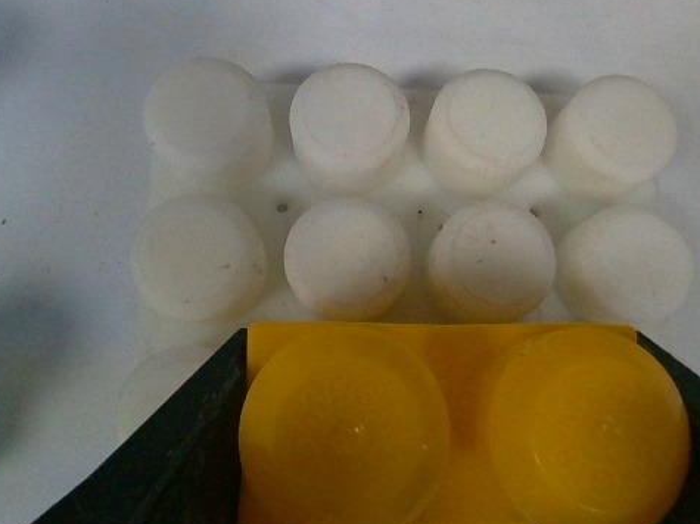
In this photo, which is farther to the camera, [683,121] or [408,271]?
[683,121]

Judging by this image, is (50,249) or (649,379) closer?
(649,379)

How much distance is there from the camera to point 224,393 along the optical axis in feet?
0.27

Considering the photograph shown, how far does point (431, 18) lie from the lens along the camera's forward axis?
0.16 m

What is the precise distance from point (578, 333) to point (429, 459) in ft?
0.09

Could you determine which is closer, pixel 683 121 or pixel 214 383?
pixel 214 383

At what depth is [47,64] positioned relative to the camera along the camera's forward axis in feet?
0.50

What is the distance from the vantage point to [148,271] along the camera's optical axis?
0.12 metres

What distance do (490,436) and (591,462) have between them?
1.3 cm

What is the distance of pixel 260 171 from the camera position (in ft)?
0.44

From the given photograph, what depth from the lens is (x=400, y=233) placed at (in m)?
0.12

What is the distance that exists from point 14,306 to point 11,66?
0.205ft

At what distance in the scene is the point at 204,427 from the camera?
2.95 inches

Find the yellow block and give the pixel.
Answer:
(459, 434)

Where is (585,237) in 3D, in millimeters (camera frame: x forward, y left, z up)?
(126, -52, 5)

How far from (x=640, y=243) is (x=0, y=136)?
6.03 inches

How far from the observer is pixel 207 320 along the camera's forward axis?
0.12 m

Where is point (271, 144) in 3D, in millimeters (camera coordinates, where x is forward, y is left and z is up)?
(134, 18, 27)
